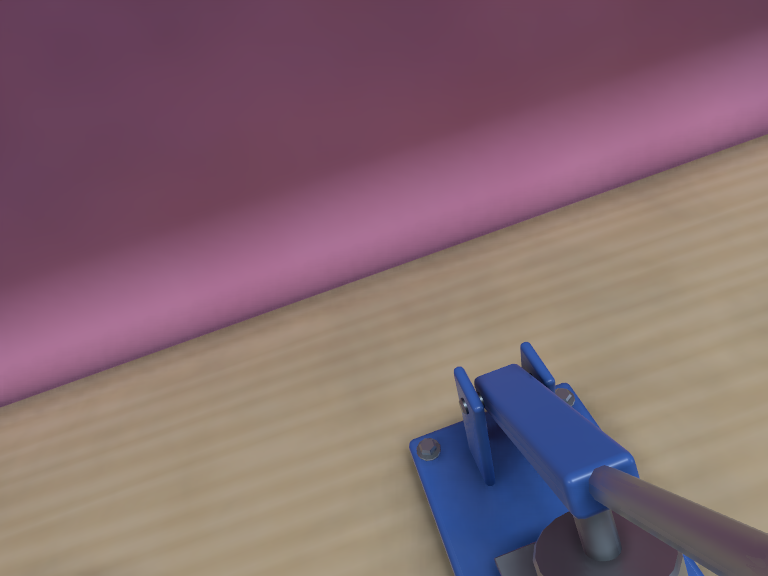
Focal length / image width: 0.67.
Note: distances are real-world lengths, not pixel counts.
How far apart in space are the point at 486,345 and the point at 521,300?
62mm

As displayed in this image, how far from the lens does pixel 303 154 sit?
462 mm

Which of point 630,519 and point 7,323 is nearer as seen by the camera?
point 630,519

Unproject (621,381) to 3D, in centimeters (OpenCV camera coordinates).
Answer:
(18.4, 7.3, 40.7)

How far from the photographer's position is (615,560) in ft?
0.725

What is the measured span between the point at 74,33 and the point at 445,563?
437 mm

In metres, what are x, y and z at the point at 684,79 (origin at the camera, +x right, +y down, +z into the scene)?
(0.299, -0.207, 0.521)

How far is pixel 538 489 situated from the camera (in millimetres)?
339

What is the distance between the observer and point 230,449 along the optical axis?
0.440 meters

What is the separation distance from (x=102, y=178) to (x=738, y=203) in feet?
1.935

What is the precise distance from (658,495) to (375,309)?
1.252 feet

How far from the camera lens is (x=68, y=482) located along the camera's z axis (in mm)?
452

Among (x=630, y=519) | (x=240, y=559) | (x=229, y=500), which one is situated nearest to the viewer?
(x=630, y=519)

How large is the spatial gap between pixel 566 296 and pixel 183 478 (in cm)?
36.7

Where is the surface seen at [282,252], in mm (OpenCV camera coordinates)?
(-101, -35, 520)

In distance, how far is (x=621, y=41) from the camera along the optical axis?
477 millimetres

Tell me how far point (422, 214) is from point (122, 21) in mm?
301

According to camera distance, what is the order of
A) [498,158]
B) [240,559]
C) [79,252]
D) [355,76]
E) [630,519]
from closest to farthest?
[630,519] < [240,559] < [355,76] < [79,252] < [498,158]

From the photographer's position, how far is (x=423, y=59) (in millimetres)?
439

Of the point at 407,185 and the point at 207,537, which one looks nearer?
the point at 207,537

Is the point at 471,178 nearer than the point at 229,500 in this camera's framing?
No

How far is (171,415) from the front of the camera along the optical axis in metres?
0.481

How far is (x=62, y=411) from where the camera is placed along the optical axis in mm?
516
